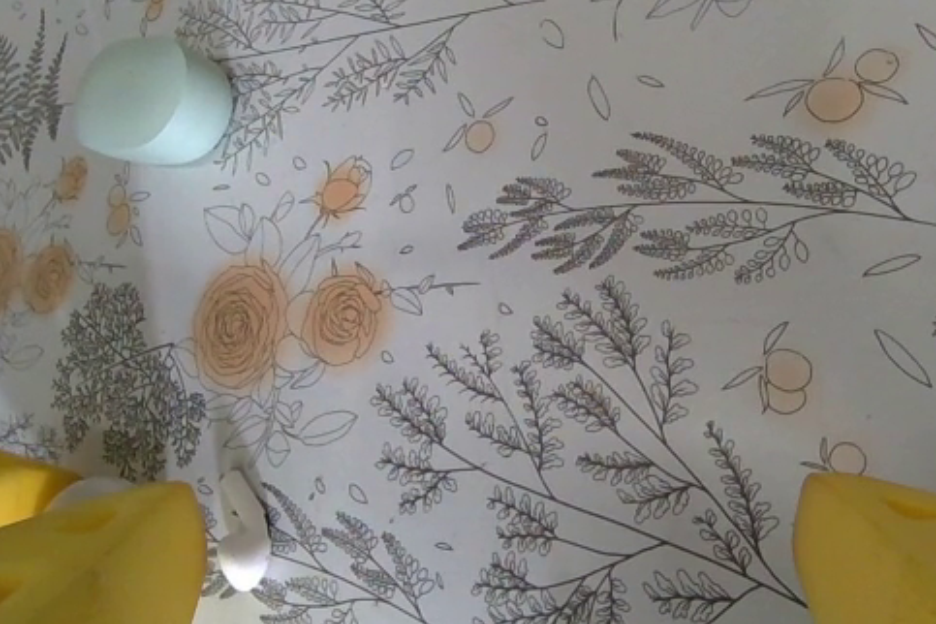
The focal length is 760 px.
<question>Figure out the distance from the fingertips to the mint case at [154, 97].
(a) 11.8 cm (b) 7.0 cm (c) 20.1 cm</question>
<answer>(c) 20.1 cm</answer>
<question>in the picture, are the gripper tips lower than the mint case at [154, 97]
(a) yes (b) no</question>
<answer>(a) yes</answer>
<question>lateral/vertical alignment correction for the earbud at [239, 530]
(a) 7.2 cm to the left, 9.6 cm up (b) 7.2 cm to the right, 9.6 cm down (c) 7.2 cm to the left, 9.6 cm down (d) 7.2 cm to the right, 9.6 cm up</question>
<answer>(c) 7.2 cm to the left, 9.6 cm down</answer>
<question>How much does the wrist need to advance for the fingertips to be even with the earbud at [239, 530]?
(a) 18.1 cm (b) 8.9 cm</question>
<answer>(b) 8.9 cm</answer>
